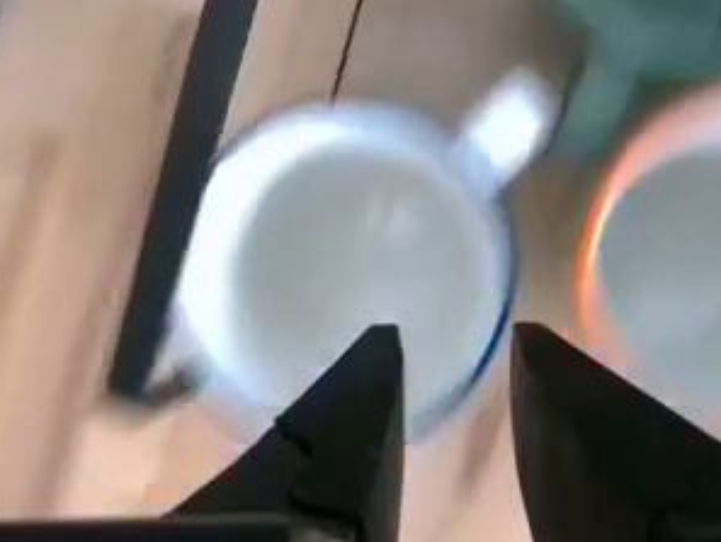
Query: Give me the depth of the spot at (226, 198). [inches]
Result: Approximately 7.4 inches.
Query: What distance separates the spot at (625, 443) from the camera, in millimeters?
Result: Its depth is about 71 millimeters.
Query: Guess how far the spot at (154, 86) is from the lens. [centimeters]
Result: 34.7 centimeters, roughly.
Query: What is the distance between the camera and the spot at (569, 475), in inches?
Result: That's 3.1 inches.
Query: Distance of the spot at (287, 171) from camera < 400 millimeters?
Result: Yes.
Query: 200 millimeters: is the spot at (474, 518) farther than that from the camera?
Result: Yes.
